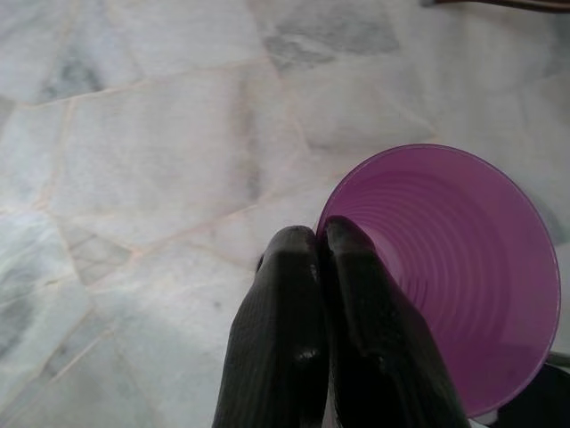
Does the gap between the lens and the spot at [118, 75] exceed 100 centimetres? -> no
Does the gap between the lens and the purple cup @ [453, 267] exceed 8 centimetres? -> yes
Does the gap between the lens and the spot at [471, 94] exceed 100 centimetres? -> no
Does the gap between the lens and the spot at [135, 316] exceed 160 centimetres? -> no
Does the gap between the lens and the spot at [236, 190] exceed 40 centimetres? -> yes
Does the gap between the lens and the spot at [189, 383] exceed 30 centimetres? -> yes
